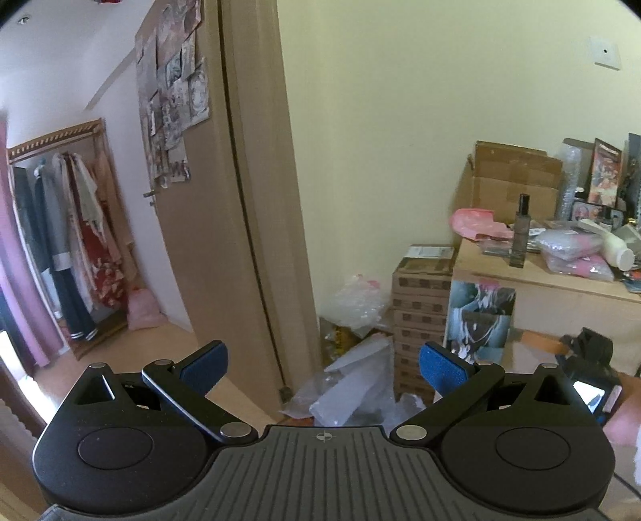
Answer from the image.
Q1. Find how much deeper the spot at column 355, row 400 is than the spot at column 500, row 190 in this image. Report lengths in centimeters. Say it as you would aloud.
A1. twenty-four centimetres

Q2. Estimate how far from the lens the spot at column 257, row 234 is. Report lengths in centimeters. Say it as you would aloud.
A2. seventy-six centimetres

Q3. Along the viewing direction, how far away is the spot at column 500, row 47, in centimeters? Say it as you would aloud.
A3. forty-seven centimetres

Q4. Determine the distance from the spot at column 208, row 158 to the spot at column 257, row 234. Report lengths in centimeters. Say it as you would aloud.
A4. twenty-five centimetres

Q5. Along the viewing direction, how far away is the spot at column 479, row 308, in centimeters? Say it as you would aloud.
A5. forty-one centimetres

